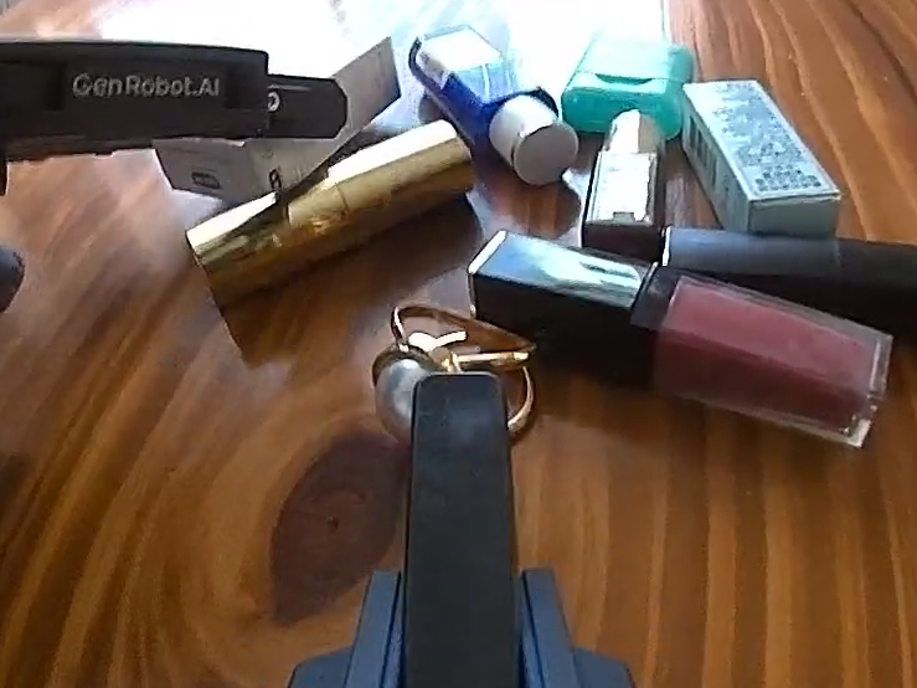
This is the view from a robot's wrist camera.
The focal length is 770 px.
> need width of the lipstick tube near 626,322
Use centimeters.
2.5 cm
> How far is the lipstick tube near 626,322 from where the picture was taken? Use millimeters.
152 mm
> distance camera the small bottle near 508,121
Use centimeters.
21.1 cm
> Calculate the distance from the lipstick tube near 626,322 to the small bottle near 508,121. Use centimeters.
9.0 cm
